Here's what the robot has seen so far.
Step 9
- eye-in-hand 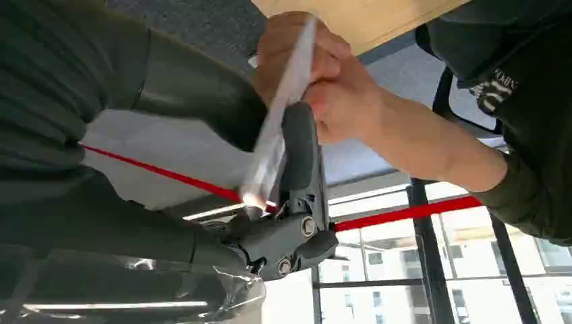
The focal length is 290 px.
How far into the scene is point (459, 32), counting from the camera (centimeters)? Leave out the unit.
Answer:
74.8
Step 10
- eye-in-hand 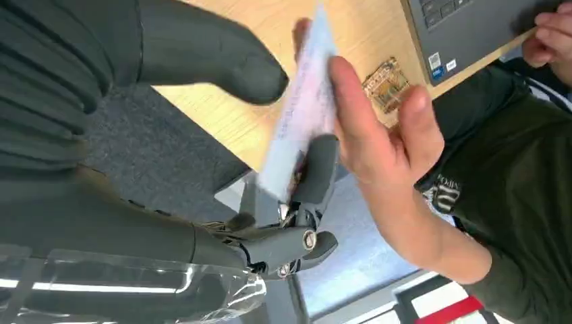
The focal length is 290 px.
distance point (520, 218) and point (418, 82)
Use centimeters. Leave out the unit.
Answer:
36.9
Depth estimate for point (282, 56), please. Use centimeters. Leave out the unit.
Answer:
46.3
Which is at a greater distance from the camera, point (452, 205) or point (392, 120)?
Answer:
point (452, 205)
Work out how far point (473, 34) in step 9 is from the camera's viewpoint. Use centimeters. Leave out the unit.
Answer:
74.5
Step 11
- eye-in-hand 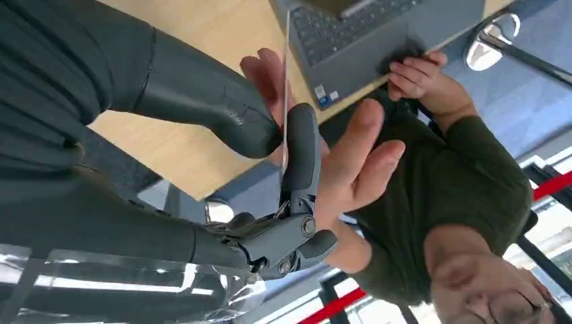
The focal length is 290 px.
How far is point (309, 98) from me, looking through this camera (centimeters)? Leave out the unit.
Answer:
63.8
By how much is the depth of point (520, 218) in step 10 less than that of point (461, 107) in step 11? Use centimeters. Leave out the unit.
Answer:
10.7
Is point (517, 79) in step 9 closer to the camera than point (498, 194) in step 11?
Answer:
No.
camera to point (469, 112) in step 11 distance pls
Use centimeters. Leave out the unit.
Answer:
71.4
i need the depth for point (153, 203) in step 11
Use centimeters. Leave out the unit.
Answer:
164.9
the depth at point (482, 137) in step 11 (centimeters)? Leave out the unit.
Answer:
67.1
